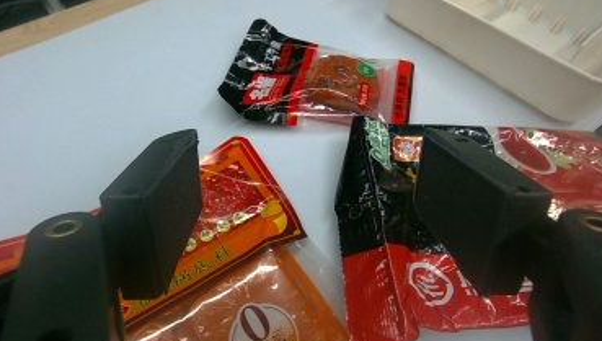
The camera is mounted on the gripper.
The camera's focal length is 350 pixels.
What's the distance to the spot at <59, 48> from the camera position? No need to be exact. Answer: 32 centimetres
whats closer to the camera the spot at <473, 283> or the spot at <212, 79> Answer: The spot at <473, 283>
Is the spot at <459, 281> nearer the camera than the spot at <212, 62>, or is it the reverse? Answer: The spot at <459, 281>
